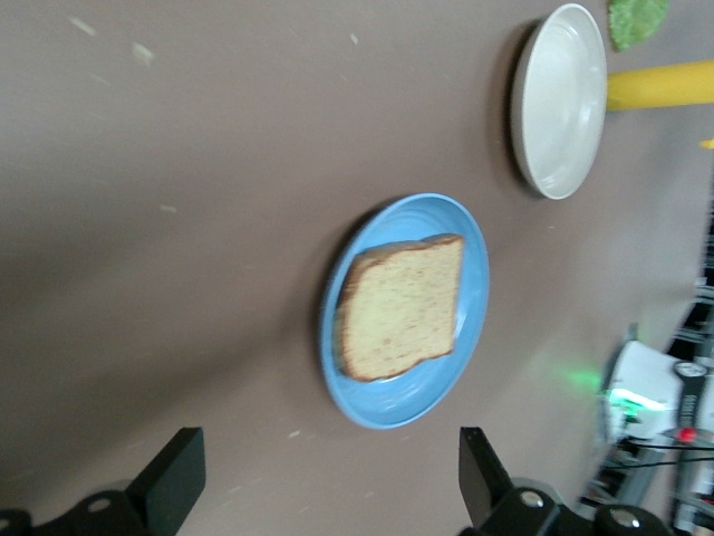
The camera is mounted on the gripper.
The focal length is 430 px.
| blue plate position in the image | (393, 400) |
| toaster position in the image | Not found |
